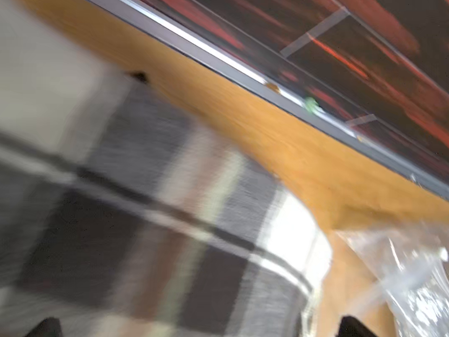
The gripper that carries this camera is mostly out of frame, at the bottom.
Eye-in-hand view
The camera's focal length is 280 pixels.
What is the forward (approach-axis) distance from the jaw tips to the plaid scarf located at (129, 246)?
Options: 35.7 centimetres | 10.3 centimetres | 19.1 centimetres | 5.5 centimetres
5.5 centimetres
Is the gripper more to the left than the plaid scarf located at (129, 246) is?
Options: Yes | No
No
